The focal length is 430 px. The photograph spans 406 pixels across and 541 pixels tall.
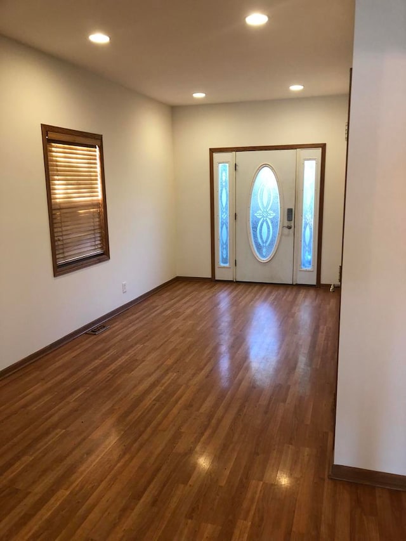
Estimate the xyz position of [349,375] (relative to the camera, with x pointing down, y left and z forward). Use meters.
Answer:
(0.53, -0.73, 2.14)

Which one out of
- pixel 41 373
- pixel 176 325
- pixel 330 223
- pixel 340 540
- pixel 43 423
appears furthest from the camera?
pixel 330 223

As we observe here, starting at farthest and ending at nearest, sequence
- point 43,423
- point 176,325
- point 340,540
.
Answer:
point 176,325
point 43,423
point 340,540

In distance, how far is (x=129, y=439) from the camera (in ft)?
8.50

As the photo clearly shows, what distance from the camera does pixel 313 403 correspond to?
2.98 m

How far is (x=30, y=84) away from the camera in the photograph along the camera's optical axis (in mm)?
3551

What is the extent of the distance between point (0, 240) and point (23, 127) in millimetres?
959

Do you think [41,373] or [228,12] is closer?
[228,12]

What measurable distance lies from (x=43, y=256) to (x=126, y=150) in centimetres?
194

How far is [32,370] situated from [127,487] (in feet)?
5.77

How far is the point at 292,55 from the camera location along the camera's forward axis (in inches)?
150

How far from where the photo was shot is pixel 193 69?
417 cm

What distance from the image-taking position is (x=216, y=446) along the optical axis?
2508 millimetres

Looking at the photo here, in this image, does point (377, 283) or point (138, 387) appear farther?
point (138, 387)

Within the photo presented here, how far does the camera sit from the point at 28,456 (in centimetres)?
243

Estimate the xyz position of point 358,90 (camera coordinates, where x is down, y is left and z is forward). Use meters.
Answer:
(-0.79, -0.69, 1.88)

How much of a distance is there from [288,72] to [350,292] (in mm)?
3199

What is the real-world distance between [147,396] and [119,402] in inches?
8.0

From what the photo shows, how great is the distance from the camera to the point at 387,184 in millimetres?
1913

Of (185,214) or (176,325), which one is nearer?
(176,325)

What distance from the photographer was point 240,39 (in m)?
3.34

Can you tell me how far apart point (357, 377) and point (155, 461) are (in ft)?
3.90

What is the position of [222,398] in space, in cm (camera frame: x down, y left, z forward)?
(92, -14, 307)
